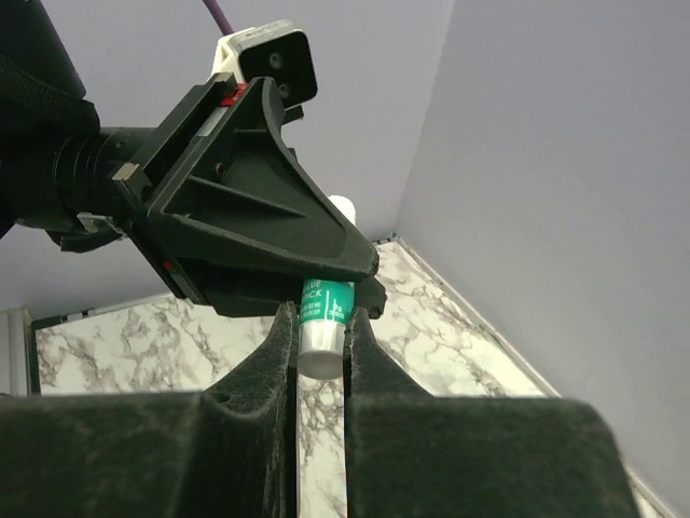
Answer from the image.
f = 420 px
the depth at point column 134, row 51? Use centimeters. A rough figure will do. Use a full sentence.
Point column 134, row 51 is at a depth of 53 cm.
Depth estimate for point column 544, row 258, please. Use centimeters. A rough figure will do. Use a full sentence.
Looking through the camera, point column 544, row 258 is about 71 cm away.
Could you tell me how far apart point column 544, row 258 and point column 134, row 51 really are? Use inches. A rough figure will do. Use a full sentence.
Point column 544, row 258 and point column 134, row 51 sit about 27 in from each other.
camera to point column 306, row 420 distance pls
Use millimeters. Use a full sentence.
The z-distance from the camera to point column 306, row 420 is 97 mm.
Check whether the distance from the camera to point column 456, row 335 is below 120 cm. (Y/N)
Y.
